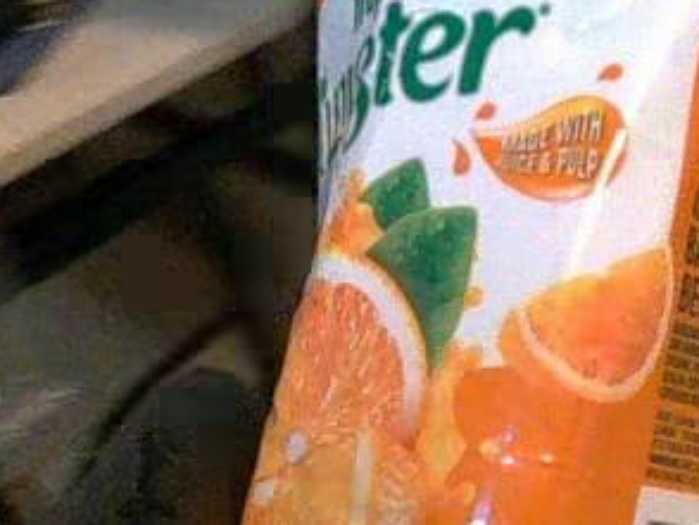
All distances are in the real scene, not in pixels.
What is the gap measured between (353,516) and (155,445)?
20 mm

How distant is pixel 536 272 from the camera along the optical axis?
0.064 m

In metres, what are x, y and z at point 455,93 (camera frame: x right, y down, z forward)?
(0.008, -0.012, 0.071)

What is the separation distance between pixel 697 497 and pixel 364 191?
33mm

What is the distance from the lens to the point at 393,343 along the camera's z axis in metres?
0.067

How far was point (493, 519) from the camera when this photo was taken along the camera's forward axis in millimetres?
60

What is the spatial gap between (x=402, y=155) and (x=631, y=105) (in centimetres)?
1.7

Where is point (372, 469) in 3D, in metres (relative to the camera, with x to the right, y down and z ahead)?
(0.002, 0.014, 0.065)

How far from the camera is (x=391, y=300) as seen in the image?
0.068m

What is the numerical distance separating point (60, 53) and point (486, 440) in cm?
50.7

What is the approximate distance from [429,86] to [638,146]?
0.053ft

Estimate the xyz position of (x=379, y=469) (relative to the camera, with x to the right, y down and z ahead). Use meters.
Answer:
(0.002, 0.014, 0.064)

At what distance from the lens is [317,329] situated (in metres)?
0.073

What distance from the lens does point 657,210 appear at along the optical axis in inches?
2.52

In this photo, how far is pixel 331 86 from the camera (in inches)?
3.32

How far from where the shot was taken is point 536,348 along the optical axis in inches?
2.46

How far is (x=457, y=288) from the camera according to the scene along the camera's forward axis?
0.215ft
